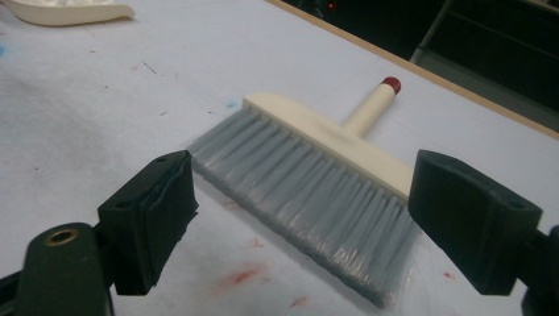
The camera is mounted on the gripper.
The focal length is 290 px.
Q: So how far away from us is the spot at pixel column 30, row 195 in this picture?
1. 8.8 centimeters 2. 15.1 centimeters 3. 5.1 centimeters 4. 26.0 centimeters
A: 2.
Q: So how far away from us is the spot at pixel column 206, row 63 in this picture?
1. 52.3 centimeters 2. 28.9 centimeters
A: 2.
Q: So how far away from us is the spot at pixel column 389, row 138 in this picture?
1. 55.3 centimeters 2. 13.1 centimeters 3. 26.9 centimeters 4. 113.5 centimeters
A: 3.
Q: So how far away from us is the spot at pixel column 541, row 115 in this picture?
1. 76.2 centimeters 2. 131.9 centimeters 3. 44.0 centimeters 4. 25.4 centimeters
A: 2.
